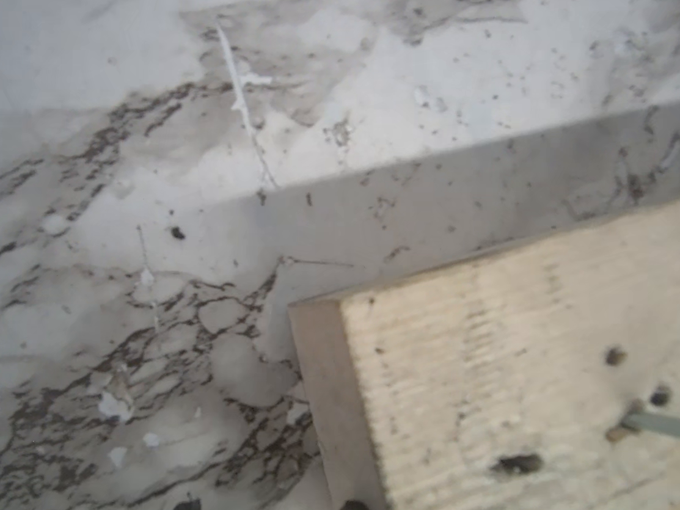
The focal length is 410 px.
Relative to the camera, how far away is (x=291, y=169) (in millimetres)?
122

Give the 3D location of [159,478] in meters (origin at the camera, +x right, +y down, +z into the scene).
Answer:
(-0.047, 0.055, 0.098)

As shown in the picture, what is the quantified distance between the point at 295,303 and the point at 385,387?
0.04 metres

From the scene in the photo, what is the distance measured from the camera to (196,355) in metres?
0.10

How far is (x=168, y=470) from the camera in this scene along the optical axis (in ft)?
0.33

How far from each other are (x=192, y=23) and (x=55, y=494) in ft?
0.41

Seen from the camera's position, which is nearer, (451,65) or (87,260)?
(87,260)

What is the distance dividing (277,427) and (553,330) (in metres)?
0.07

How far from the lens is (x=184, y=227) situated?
0.355 feet

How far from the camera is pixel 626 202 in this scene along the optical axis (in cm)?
17.0

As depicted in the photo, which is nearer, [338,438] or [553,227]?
[338,438]

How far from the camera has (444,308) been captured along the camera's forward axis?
92 mm

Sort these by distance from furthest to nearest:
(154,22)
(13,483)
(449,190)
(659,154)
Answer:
1. (659,154)
2. (449,190)
3. (154,22)
4. (13,483)

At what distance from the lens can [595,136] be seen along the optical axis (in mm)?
168

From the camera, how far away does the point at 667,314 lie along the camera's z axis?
0.12m

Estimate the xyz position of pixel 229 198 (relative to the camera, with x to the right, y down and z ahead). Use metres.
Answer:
(-0.032, -0.015, 0.114)

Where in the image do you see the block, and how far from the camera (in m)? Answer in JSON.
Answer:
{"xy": [559, 421], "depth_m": 0.101}

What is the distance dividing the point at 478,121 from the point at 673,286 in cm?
6.8
